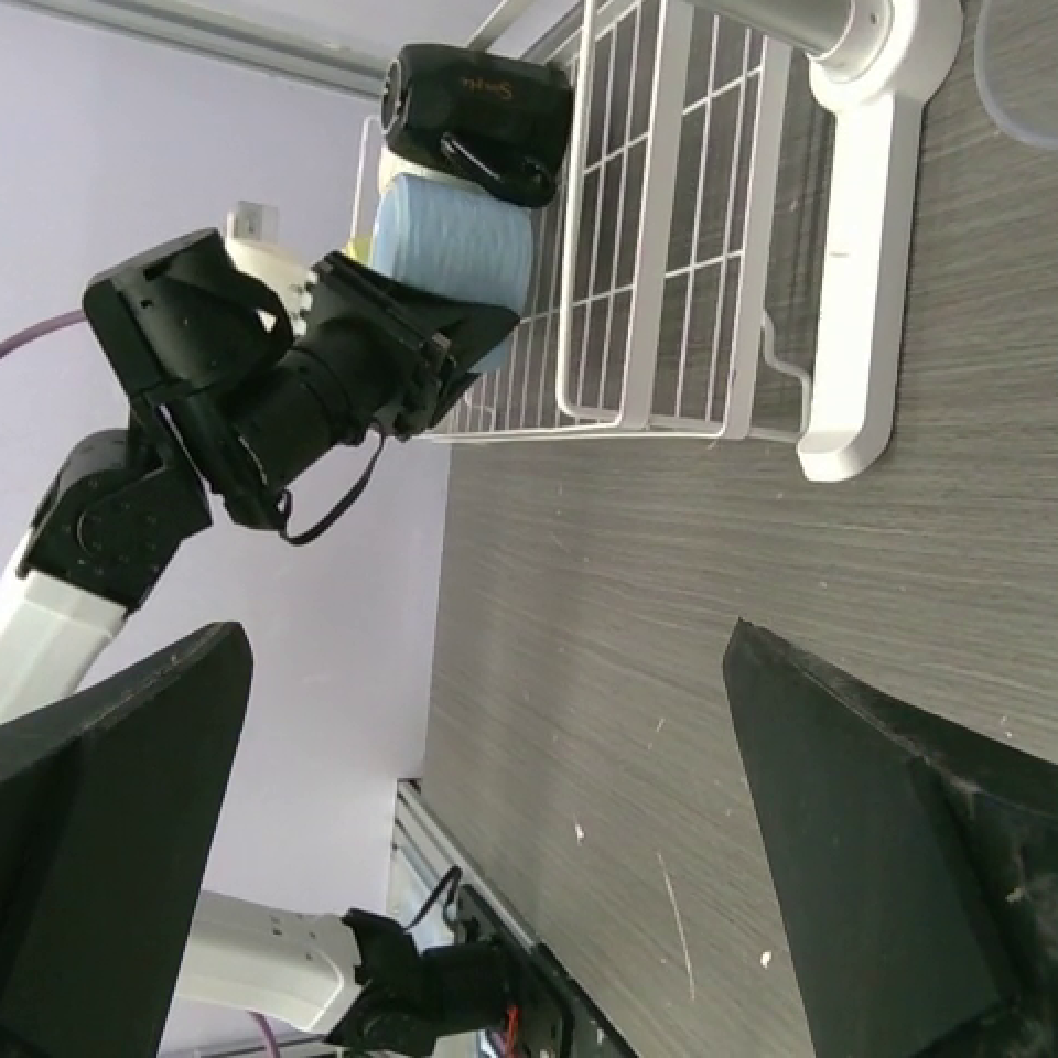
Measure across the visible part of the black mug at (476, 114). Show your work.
Real size ≈ 8.3 cm
Edge pixels: (463, 178), (489, 55)
Size in the image = sqrt((489 - 463)^2 + (178 - 55)^2) = 126 px
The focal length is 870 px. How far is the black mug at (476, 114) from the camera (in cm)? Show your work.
Distance = focal length * real size / size in the image = 870 * 8.3 / 126 = 57.3 cm
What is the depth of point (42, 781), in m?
0.083
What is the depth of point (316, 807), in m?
0.929
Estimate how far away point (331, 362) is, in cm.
44.7
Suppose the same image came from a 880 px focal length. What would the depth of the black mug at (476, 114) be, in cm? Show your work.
Distance = focal length * real size / size in the image = 880 * 8.3 / 126 = 58.0 cm
